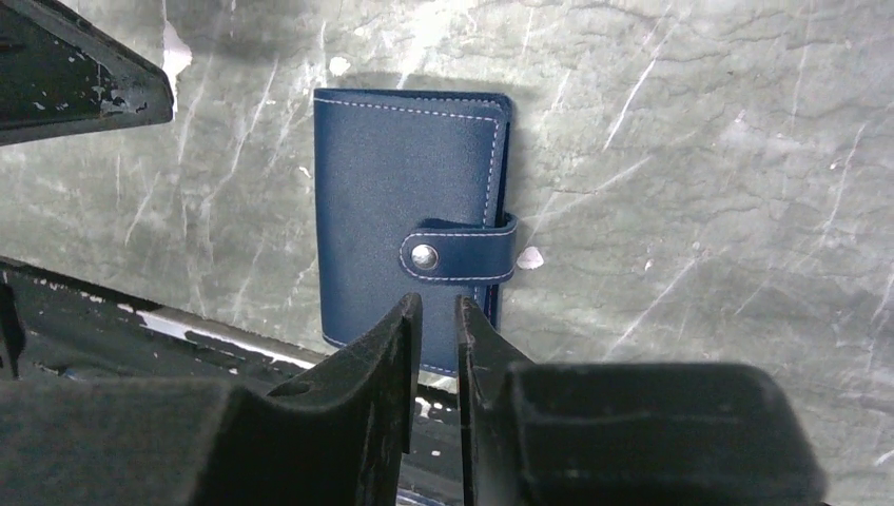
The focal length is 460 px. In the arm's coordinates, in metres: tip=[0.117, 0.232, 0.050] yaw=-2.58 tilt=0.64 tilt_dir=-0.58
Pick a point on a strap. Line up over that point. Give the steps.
Strap: pixel (464, 255)
Where the gripper would land: (455, 286)
Offset right in the image ≈ 0.003 m
Offset up in the image ≈ 0.012 m
Image right, in the arm's axes = (cos(yaw), sin(yaw)) = (cos(-2.58), sin(-2.58)) = (-0.846, -0.533)
Image up, in the arm's axes = (-sin(yaw), cos(yaw)) = (0.533, -0.846)
Move = offset right · image right + offset up · image up = 0.003 · (-0.846, -0.533) + 0.012 · (0.533, -0.846) = (0.004, -0.012) m
New position = tip + move = (0.117, 0.232) + (0.004, -0.012) = (0.121, 0.220) m
Distance to move = √(0.004² + (-0.012)²) = 0.013 m
Lined up already (within 0.02 m)? 0.013 < 0.02, so yes
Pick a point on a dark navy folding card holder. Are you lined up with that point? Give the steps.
Dark navy folding card holder: pixel (414, 224)
Where the gripper would land: (455, 286)
Offset right in the image ≈ -0.017 m
Offset up in the image ≈ 0.021 m
Image right, in the arm's axes = (cos(yaw), sin(yaw)) = (cos(-2.58), sin(-2.58)) = (-0.846, -0.533)
Image up, in the arm's axes = (-sin(yaw), cos(yaw)) = (0.533, -0.846)
Move = offset right · image right + offset up · image up = -0.017 · (-0.846, -0.533) + 0.021 · (0.533, -0.846) = (0.026, -0.009) m
New position = tip + move = (0.117, 0.232) + (0.026, -0.009) = (0.143, 0.223) m
Distance to move = √(0.026² + (-0.009)²) = 0.028 m
Lined up (within 0.02 m)? 0.028 ≥ 0.02, so no
